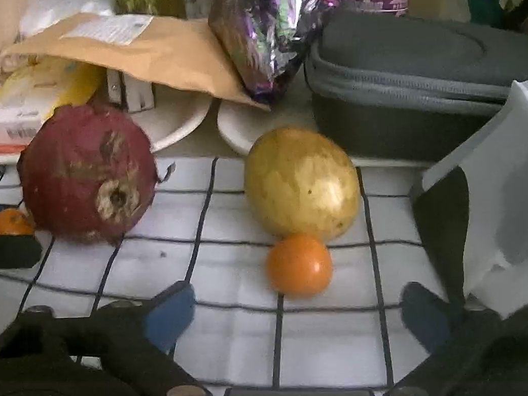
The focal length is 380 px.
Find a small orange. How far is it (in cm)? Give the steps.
Pixel: (299, 264)
Endpoints: (266, 265), (331, 265)
Size in pixels = 331 − 266 = 65 px
Real size ≈ 3.1 cm
Distance from the camera = focal length × real size ÷ size in pixels = 380 × 3.1 ÷ 65 = 18.1 cm
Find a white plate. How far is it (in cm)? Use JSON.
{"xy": [178, 112], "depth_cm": 28.0}
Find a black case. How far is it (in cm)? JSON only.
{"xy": [398, 88], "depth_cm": 18.8}
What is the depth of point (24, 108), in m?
0.249
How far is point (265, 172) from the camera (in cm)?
18.0
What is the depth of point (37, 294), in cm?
16.5
